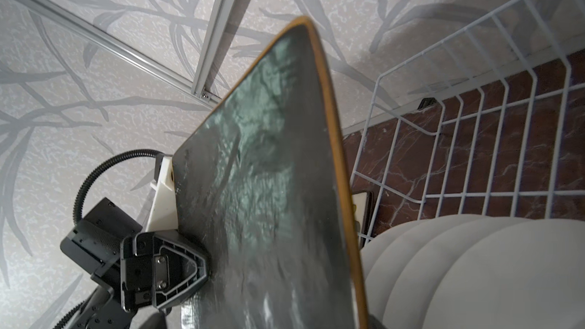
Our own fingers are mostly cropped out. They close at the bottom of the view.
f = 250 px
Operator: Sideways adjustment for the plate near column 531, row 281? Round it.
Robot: Right by 6 inches
